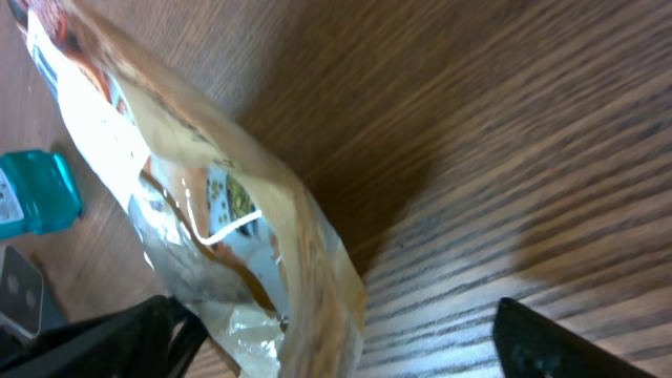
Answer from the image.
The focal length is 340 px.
Prompt: Should the white label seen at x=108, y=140 go left or right, in this view, to end up in line with the gripper? Return JSON.
Response: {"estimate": "right"}

Prompt: From what you can see on screen, is the white label up or down from the blue bottle? Return JSON.
Response: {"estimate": "up"}

Prompt: Alignment check: must the blue bottle move left or right in the picture to be in line with the fixed gripper? Return JSON.
Response: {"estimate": "right"}

Prompt: To reach where the blue bottle sits, must the white label move closer to the camera or farther from the camera? Return JSON.
Response: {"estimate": "farther"}

